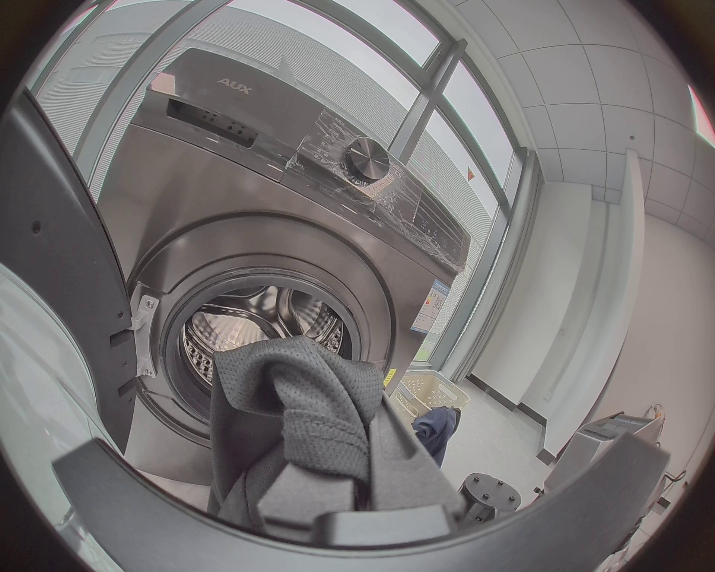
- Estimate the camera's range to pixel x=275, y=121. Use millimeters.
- 164 mm from the camera.
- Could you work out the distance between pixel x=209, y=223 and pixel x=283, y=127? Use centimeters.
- 13.7 cm
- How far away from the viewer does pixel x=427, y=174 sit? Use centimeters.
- The camera is 115.5 cm from pixel x=427, y=174.
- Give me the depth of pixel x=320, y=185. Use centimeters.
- Approximately 21.5 cm.
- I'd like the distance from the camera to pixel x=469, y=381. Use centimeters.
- Its depth is about 201.0 cm.
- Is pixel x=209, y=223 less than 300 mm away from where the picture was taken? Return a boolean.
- true
